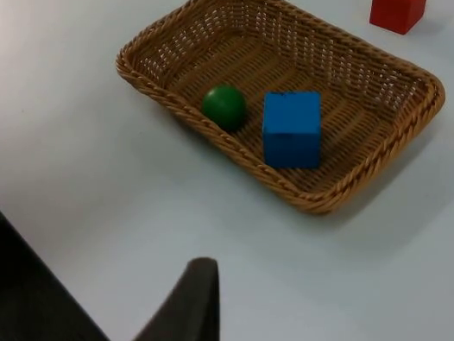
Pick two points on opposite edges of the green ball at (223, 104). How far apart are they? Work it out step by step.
Real span ≈ 4.4 cm
Endpoints: (208, 92), (244, 120)
Span in pixels = √((244 − 208)² + (120 − 92)²) = 46 px
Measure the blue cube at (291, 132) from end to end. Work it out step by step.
Real span ≈ 6.8 cm
Endpoints: (291, 91), (291, 167)
Span in pixels = 167 − 91 = 76 px
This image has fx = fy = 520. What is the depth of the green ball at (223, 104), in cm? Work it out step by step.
Depth = focal length × real span ÷ span in pixels = 520 × 4.4 ÷ 46 = 49.7 cm
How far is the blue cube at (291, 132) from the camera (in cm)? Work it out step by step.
Depth = focal length × real span ÷ span in pixels = 520 × 6.8 ÷ 76 = 46.5 cm
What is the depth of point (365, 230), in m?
0.454
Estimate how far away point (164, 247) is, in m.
0.453
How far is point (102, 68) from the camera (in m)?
0.619
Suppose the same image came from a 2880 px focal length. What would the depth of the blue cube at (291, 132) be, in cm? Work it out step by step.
Depth = focal length × real span ÷ span in pixels = 2880 × 6.8 ÷ 76 = 257.7 cm
